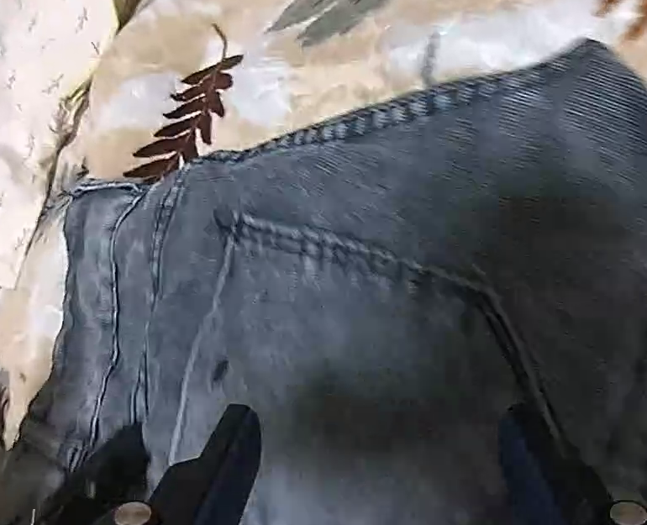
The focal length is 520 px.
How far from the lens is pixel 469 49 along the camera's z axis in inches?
7.38

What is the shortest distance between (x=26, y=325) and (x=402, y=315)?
322mm

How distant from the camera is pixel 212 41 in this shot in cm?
32.8

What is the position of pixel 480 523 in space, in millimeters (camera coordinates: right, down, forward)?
(44, 75, 130)

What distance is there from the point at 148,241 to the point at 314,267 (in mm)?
86

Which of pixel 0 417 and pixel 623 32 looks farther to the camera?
pixel 0 417

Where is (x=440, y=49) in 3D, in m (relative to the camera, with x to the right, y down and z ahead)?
(0.046, -0.088, 0.195)

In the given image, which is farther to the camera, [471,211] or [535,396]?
[471,211]

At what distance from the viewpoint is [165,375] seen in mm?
190

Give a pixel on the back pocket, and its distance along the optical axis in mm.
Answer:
[365,384], 159 mm

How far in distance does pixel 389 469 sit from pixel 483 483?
29mm

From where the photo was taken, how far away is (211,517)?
0.082 metres

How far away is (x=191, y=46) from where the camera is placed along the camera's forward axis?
325mm

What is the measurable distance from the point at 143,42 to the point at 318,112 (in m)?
0.165

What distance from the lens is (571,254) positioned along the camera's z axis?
14.2 cm

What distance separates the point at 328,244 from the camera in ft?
0.589

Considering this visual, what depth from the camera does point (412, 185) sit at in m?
0.179

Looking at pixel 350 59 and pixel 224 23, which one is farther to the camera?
pixel 224 23
